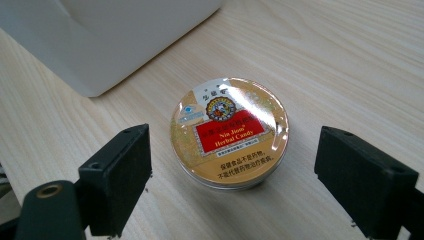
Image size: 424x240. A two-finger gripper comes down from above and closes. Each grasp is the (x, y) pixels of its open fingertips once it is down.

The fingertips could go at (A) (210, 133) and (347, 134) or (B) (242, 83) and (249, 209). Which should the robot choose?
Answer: B

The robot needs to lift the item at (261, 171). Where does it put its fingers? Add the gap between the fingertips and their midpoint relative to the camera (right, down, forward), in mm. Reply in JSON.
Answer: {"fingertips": [[161, 143], [297, 132]], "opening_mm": 90, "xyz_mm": [11, 12, 144]}

